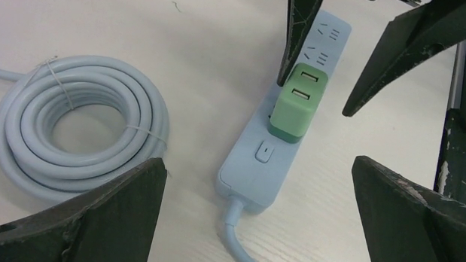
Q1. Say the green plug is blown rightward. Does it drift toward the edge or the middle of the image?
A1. the edge

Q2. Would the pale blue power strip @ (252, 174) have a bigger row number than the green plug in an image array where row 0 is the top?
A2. yes

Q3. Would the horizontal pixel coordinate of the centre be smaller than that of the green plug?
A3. yes

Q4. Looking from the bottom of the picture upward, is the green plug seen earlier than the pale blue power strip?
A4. no

